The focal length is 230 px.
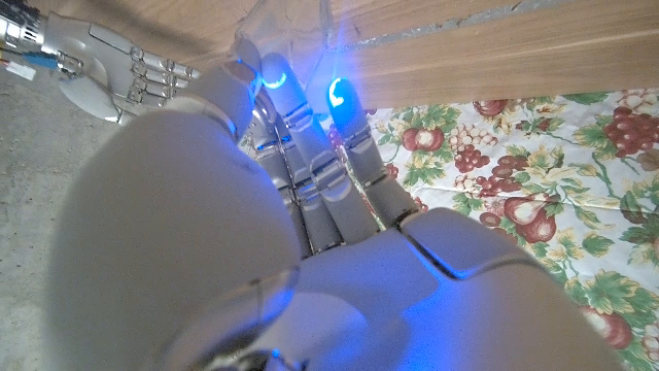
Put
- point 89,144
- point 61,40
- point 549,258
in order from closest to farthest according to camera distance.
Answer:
point 61,40, point 549,258, point 89,144

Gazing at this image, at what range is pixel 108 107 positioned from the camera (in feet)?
1.148

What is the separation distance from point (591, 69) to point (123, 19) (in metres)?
0.787

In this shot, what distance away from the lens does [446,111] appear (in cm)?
55.0

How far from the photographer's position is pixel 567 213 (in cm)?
42.3

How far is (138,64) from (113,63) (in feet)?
0.098

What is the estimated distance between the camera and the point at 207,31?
0.406m

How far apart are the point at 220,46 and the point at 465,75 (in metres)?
0.470

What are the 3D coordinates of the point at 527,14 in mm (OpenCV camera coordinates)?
(253, -201, 287)

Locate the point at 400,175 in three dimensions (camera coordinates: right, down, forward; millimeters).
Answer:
(194, -36, 590)

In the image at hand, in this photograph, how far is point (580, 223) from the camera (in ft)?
1.357

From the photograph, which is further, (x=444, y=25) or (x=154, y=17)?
(x=154, y=17)

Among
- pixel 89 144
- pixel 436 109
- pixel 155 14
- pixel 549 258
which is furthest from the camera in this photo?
pixel 89 144

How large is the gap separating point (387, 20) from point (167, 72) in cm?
36.4

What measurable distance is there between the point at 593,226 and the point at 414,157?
33.0cm

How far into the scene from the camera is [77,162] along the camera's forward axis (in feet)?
2.124

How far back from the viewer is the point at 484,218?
485mm

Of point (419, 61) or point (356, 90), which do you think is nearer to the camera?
point (419, 61)

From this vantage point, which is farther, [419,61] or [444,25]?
[419,61]

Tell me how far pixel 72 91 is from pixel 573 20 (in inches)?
26.18

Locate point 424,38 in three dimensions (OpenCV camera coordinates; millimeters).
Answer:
(153, -213, 350)

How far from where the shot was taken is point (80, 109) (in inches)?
25.57

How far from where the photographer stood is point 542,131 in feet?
1.500
